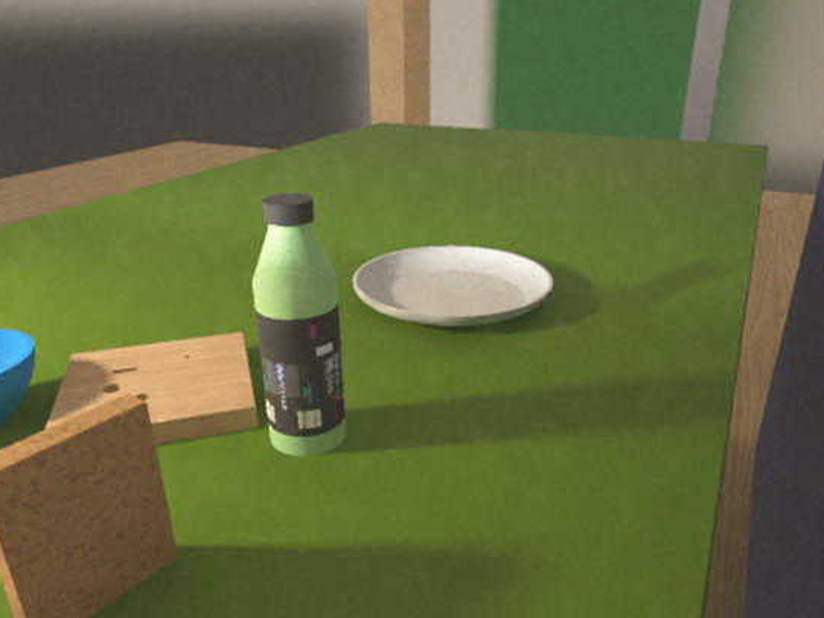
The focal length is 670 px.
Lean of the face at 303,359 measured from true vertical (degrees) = 0
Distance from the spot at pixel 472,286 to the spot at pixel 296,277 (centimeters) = 34.4
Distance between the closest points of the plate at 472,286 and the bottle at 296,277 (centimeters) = 14.7
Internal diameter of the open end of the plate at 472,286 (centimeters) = 19.6
